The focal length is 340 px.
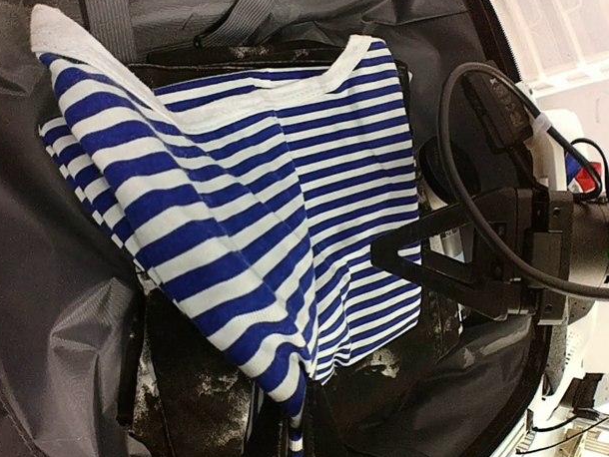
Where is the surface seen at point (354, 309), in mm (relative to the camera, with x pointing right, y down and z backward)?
(30, 48, -194)

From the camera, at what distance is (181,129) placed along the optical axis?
0.146m

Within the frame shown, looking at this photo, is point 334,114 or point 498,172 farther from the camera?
point 498,172

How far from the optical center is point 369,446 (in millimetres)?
229

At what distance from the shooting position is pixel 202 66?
169mm

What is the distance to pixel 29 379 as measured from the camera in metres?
0.118

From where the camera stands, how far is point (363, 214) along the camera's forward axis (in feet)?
0.629

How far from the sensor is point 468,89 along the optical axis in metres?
0.170

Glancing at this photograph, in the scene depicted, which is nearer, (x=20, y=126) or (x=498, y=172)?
(x=20, y=126)

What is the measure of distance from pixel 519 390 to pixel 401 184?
0.222 meters

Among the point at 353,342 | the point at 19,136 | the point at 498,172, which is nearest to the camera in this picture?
the point at 19,136

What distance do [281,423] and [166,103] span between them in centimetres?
14.4

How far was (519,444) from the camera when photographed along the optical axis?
0.456 m

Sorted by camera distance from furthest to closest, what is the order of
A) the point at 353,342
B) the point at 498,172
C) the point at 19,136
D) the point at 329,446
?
1. the point at 498,172
2. the point at 353,342
3. the point at 19,136
4. the point at 329,446

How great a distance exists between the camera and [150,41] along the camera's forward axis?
0.520ft

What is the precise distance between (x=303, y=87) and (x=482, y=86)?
0.335 ft

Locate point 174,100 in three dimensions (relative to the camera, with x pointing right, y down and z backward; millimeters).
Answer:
(-64, -63, -150)

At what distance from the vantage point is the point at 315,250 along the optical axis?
18.0 centimetres

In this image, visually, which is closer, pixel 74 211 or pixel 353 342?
pixel 74 211

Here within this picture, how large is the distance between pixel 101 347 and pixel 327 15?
0.267 m

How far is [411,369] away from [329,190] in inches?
5.99

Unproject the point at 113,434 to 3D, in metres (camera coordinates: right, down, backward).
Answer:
(-0.120, 0.132, -0.165)

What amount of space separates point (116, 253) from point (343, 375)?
15.8cm
